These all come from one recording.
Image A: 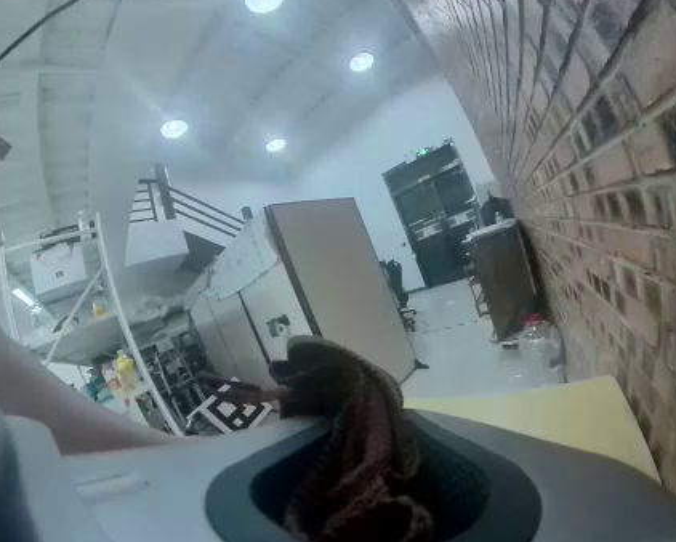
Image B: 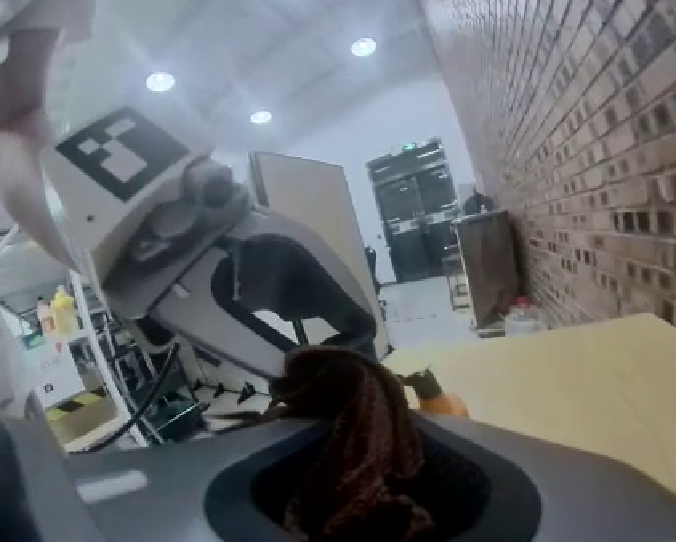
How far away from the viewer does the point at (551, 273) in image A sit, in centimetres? ~97 cm
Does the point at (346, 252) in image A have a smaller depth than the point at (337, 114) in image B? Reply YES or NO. YES
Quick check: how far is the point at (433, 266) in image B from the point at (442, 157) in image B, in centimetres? ~240 cm
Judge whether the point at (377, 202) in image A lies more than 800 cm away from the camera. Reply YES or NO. NO
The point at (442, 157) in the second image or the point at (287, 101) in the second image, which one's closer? the point at (442, 157) in the second image
